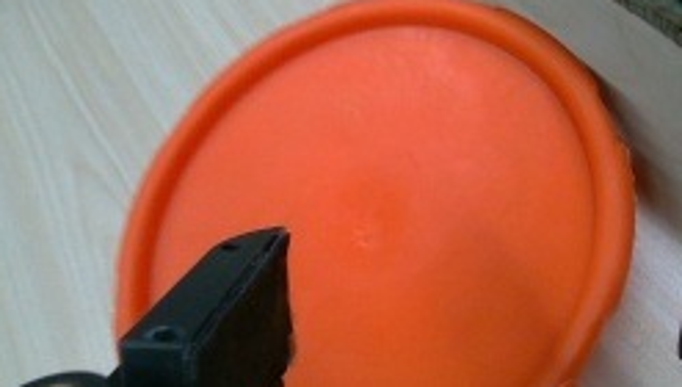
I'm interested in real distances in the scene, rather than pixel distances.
Measure point <608, 67> to point <128, 283>, straight line. A rough figure will do. Say it as you would aloud. Sixteen centimetres.
Along the viewing direction, how far away is point <20, 197>? A rough figure will do. Say it as you would aloud. Twenty-six centimetres.
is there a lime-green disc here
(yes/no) No.
